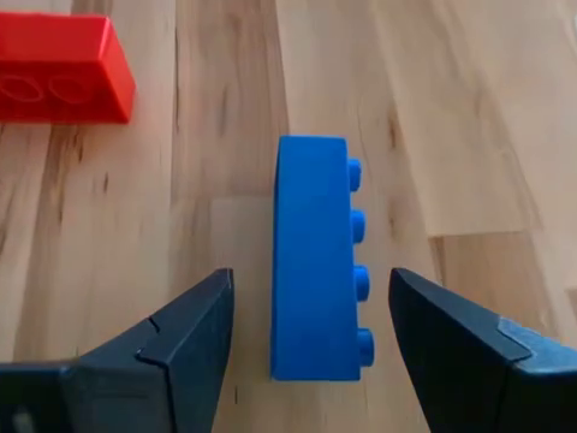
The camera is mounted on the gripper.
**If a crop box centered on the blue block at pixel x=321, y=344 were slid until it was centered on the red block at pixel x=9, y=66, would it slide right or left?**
left

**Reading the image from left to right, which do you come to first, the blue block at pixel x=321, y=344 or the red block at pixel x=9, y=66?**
the red block

